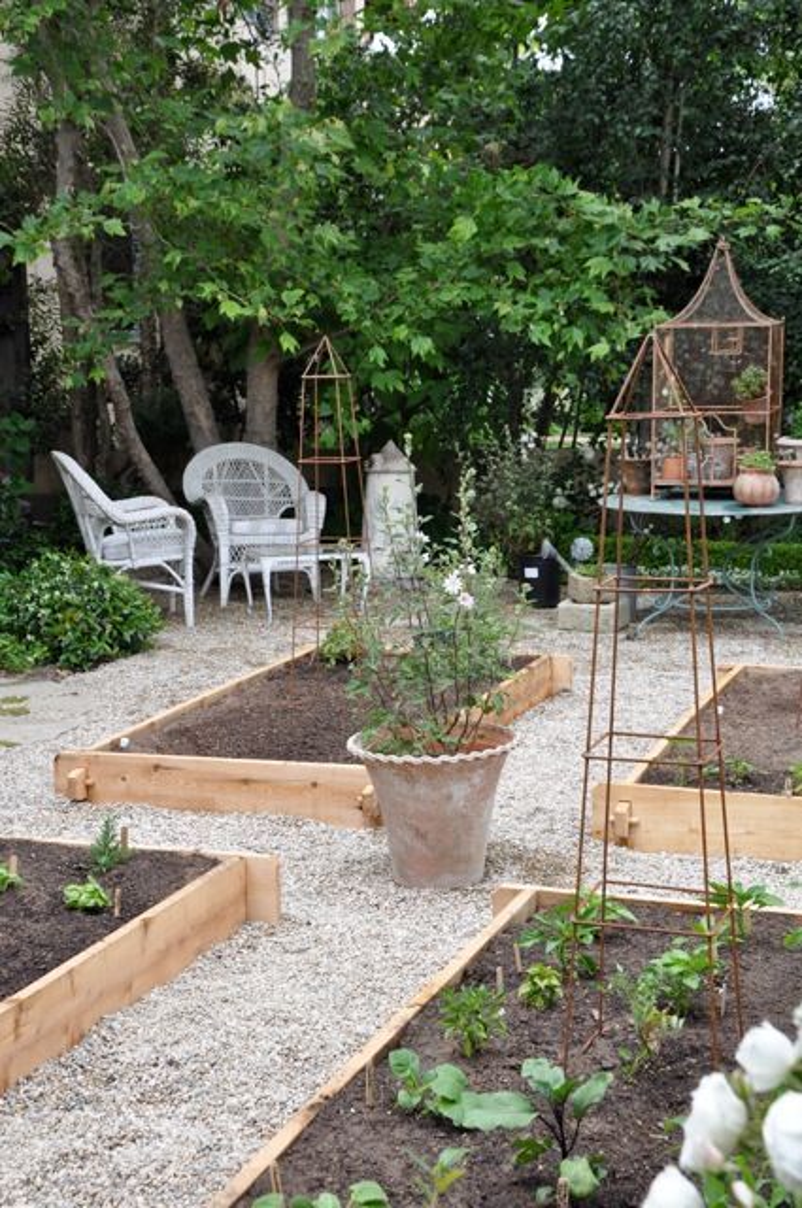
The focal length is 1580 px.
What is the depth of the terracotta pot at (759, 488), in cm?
810.9
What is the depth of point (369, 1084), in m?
2.827
